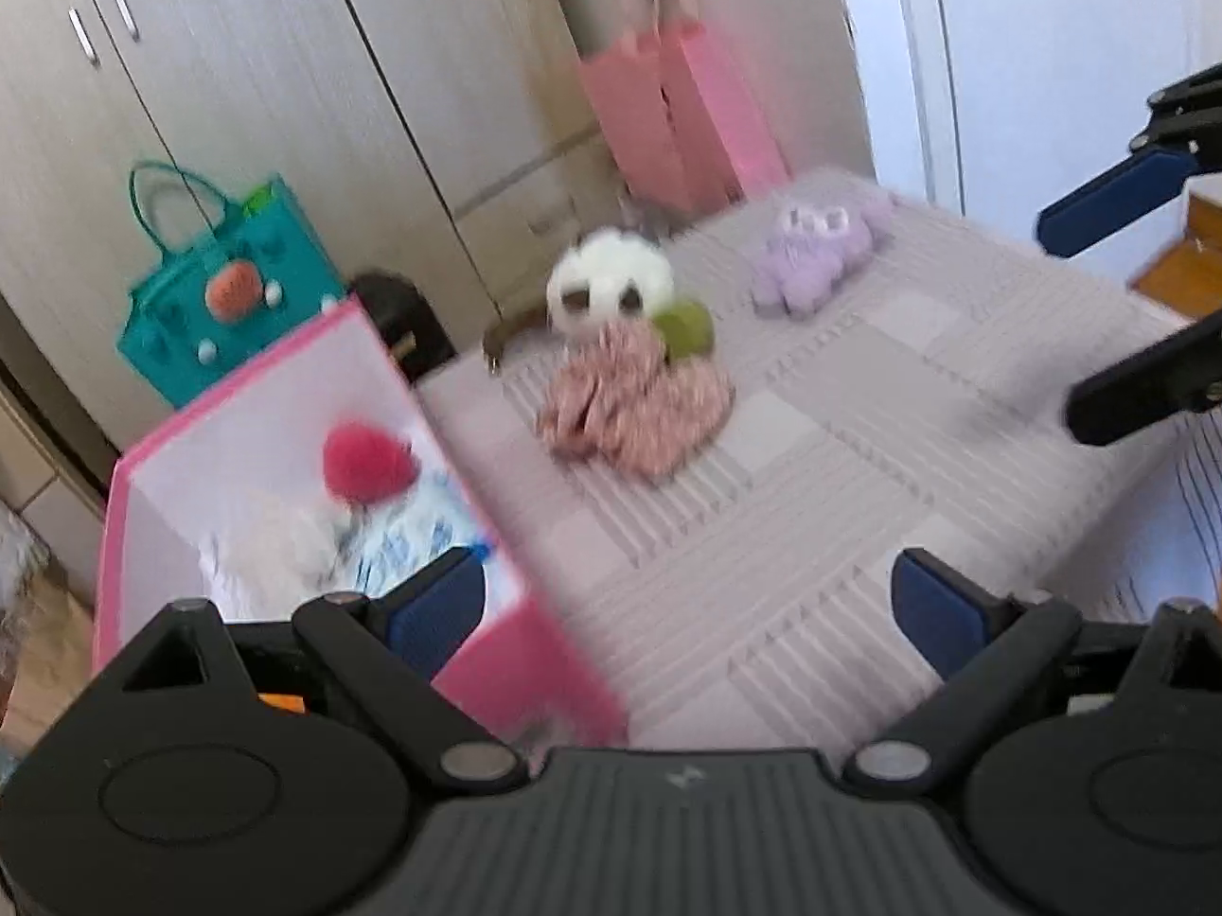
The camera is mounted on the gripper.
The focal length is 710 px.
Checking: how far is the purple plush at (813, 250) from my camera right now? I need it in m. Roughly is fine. 0.46 meters
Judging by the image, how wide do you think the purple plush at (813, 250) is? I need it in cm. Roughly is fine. 8 centimeters
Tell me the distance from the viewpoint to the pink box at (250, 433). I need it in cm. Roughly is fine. 40 centimeters
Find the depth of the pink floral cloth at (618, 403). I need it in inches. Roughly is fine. 15 inches
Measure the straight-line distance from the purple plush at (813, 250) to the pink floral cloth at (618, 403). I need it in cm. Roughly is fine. 17 centimeters
